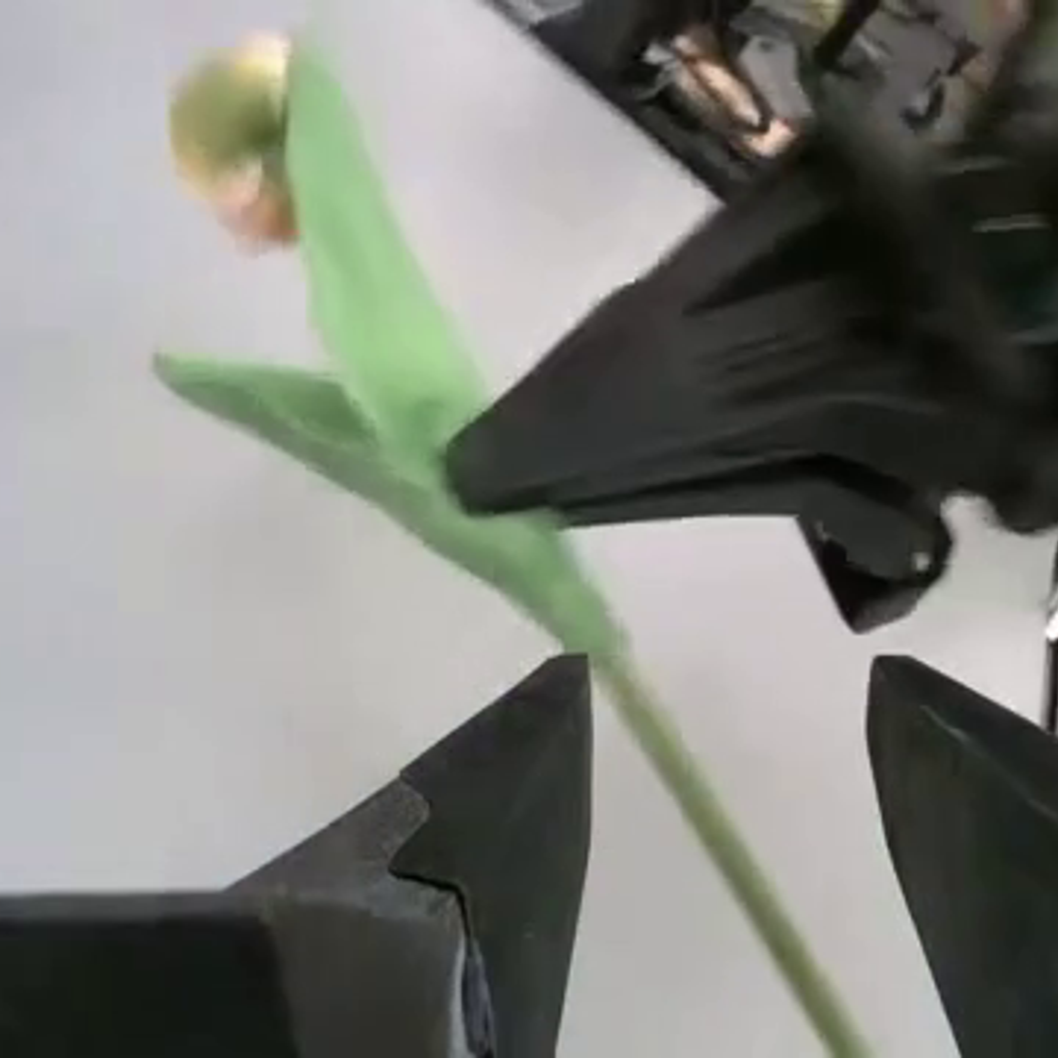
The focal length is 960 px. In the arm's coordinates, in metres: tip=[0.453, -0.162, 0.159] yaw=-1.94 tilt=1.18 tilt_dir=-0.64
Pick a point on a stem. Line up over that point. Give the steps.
Stem: pixel (706, 839)
Where the gripper would land: (295, 1037)
Error right in the image ≈ 0.107 m
Error up in the image ≈ 0.070 m
Image right, in the arm's axes = (cos(yaw), sin(yaw)) = (cos(-1.94), sin(-1.94)) = (-0.361, -0.933)
Image up, in the arm's axes = (-sin(yaw), cos(yaw)) = (0.933, -0.361)
Move = error right · image right + error up · image up = 0.107 · (-0.361, -0.933) + 0.070 · (0.933, -0.361) = (0.027, -0.125) m
New position = tip + move = (0.453, -0.162) + (0.027, -0.125) = (0.480, -0.287) m
Length of the move = √(0.027² + (-0.125)²) = 0.128 m
Lined up before the move (within 0.02 m)? 0.128 ≥ 0.02, so no
